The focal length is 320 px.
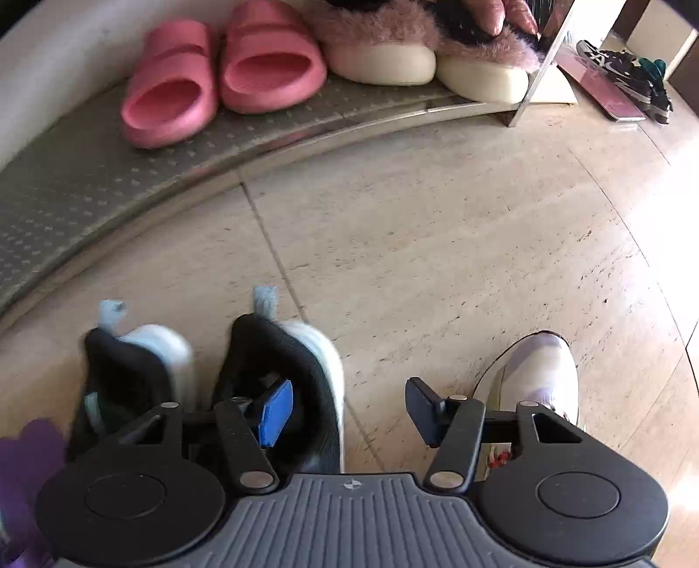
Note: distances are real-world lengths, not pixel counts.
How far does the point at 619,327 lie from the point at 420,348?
11.72 inches

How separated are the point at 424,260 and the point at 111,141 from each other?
1.363ft

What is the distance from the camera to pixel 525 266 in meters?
0.334

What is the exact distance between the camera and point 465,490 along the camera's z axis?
5.2 cm

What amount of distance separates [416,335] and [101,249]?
32.9 centimetres

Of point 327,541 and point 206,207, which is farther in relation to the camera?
point 206,207

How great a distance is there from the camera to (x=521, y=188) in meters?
0.375

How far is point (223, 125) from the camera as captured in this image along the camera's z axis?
28.7 centimetres

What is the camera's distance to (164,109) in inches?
9.83

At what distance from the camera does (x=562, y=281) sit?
0.333 m

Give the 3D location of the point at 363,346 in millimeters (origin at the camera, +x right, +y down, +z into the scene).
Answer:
(10, 40, 290)

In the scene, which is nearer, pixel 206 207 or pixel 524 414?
pixel 524 414

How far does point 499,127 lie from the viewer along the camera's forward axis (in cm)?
41.1

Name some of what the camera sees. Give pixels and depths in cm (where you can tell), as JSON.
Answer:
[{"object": "floor", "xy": [437, 245], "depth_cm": 33.2}, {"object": "white sneaker", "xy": [538, 372]}]

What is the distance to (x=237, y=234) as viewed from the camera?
316mm

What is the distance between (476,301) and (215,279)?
26.5 cm

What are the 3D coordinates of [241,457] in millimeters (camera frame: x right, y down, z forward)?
(-24, 33, 61)

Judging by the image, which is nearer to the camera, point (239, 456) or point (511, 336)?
point (239, 456)
